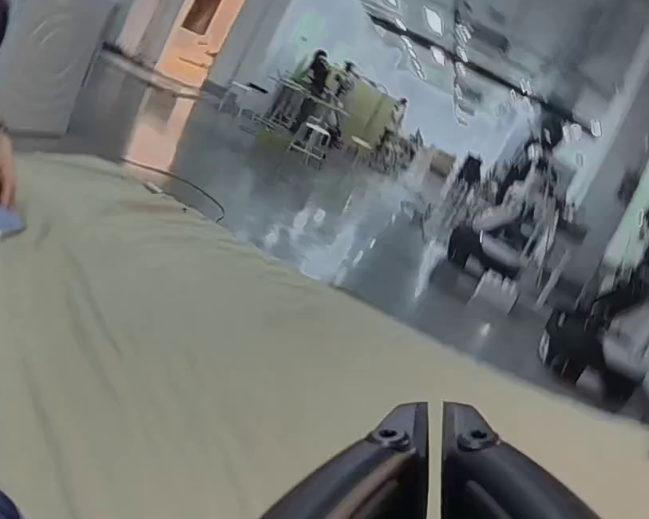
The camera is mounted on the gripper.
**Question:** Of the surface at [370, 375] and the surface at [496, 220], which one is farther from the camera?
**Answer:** The surface at [496, 220], it's more distant.

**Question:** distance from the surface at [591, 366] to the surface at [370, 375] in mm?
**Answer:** That's roughly 2172 mm.

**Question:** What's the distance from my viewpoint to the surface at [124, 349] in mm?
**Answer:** Maybe 513 mm.

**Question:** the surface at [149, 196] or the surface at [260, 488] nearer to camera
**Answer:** It's the surface at [260, 488].

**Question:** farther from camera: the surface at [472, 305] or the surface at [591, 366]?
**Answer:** The surface at [472, 305].

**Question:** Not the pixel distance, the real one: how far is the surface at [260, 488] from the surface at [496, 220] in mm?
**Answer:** Best guess: 3807 mm.

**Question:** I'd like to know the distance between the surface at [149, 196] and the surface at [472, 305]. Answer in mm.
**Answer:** Approximately 2850 mm.

